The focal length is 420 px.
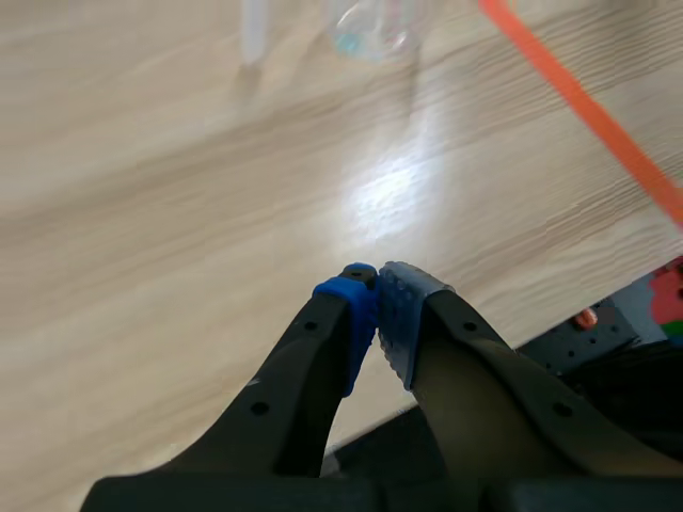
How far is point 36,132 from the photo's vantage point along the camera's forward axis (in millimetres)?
271

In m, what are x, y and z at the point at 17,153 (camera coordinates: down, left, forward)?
(-0.071, 0.209, 0.264)

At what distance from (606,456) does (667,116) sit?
1.071ft

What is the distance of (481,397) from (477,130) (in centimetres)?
23.9

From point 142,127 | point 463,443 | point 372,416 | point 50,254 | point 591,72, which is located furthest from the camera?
point 591,72

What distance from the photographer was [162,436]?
20.4cm

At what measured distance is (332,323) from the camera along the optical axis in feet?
0.320

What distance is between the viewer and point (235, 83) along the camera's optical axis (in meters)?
0.291

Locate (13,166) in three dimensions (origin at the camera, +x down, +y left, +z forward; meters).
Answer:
(-0.061, 0.208, 0.260)

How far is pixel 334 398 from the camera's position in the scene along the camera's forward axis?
0.102 metres

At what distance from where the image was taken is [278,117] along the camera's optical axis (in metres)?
0.281

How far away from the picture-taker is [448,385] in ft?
0.310

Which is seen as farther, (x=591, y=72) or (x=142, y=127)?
(x=591, y=72)

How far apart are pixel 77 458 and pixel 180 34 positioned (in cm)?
28.5

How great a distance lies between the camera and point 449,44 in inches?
12.24

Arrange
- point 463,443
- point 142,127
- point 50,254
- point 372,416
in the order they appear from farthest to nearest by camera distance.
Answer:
point 142,127 → point 50,254 → point 372,416 → point 463,443

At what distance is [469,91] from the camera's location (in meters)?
0.294

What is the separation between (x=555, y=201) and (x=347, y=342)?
0.685 feet

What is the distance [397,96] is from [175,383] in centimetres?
22.9

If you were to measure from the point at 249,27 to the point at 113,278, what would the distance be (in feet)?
0.691

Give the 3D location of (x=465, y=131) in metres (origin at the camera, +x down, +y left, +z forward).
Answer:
(-0.089, -0.081, 0.280)

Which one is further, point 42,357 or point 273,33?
point 273,33

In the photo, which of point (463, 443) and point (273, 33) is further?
point (273, 33)
